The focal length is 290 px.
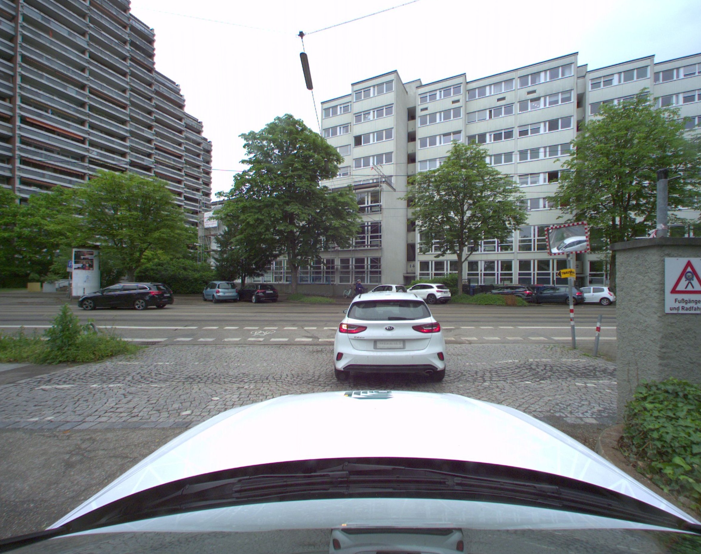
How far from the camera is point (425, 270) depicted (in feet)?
125

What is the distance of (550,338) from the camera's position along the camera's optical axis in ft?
28.0

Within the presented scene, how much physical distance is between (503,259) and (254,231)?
87.8 feet

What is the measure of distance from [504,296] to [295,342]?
707 inches

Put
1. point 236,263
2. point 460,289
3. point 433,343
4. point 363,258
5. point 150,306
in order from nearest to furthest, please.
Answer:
point 433,343 < point 150,306 < point 460,289 < point 236,263 < point 363,258

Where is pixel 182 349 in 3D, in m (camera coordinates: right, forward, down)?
(-4.14, 7.43, 1.78)

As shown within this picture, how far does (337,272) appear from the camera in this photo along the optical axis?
3254 cm

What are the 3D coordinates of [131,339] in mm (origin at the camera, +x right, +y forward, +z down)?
(-6376, 8826, 1816)

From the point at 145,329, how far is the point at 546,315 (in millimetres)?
16884

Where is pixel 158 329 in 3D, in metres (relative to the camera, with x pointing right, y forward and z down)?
(-6.52, 10.29, 1.79)

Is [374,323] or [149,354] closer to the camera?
[374,323]

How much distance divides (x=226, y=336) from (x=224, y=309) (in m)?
7.90

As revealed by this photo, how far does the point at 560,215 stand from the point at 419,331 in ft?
112

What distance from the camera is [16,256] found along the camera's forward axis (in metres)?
41.5

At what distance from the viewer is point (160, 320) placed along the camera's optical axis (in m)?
12.2

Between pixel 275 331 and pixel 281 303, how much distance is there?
38.9ft

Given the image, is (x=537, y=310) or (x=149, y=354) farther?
(x=537, y=310)

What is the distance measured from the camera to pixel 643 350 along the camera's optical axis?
21.7 ft

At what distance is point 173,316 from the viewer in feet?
44.5

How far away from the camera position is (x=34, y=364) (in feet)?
19.4

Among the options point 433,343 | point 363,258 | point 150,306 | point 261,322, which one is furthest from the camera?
point 363,258

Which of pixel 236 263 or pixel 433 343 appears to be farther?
pixel 236 263

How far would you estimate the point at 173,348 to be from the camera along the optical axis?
770 cm
